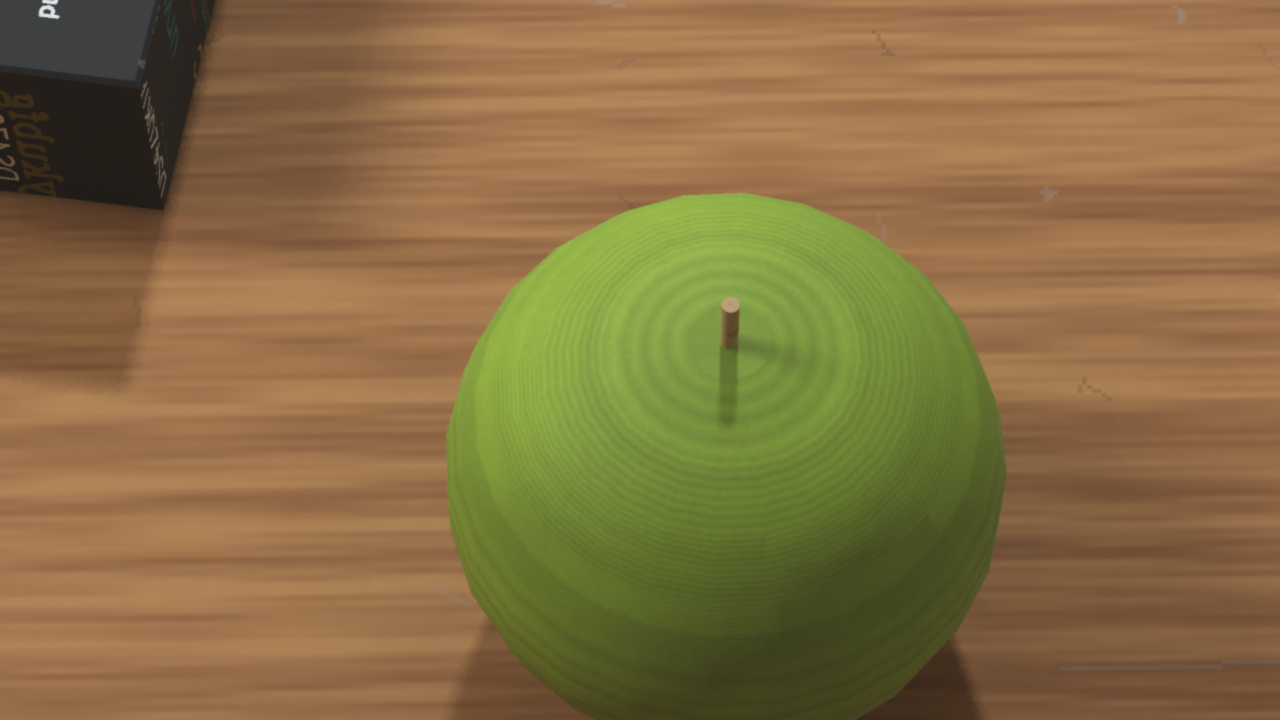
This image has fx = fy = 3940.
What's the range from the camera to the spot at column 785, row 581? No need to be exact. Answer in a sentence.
The spot at column 785, row 581 appears at a camera distance of 549 mm.
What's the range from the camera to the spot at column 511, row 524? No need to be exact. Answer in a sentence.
The spot at column 511, row 524 appears at a camera distance of 561 mm.
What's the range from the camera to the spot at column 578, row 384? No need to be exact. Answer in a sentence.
The spot at column 578, row 384 appears at a camera distance of 556 mm.
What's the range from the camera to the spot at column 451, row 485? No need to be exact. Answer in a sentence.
The spot at column 451, row 485 appears at a camera distance of 577 mm.
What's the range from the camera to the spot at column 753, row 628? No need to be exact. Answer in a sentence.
The spot at column 753, row 628 appears at a camera distance of 552 mm.
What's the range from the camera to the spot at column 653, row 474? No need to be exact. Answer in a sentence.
The spot at column 653, row 474 appears at a camera distance of 548 mm.
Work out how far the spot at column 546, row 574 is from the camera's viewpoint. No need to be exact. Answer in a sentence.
The z-distance from the camera to the spot at column 546, row 574 is 558 mm.
